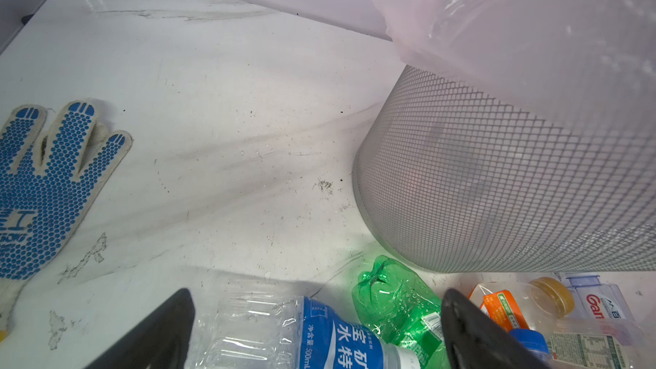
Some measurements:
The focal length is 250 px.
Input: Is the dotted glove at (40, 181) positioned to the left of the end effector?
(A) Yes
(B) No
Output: (A) Yes
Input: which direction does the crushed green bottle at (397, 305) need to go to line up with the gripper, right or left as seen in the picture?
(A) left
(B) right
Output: (A) left
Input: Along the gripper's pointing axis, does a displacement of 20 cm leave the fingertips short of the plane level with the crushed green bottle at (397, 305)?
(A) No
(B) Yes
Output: (A) No
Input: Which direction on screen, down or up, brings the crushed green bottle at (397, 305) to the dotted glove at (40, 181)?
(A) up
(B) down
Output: (A) up
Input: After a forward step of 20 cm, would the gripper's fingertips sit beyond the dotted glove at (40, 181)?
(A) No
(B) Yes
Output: (B) Yes
